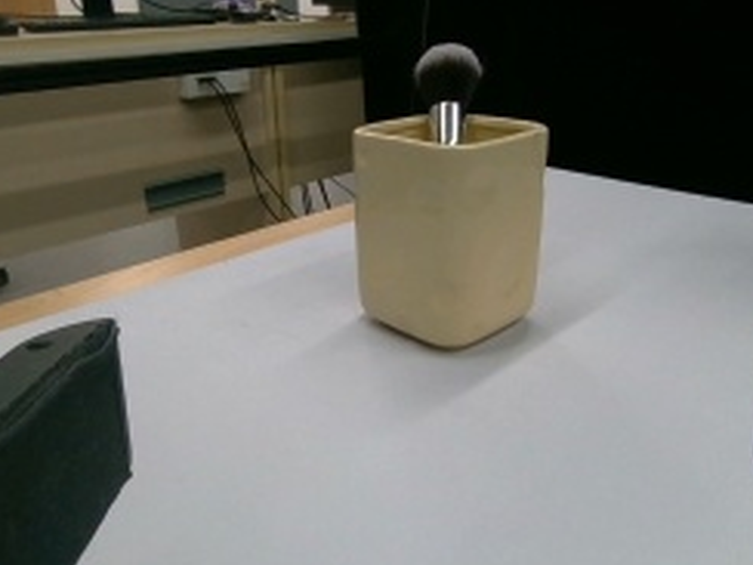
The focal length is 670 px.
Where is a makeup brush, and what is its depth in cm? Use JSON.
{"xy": [445, 75], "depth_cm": 37.3}
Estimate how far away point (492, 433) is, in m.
0.290
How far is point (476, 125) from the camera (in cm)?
38.0
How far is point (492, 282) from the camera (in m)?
0.346
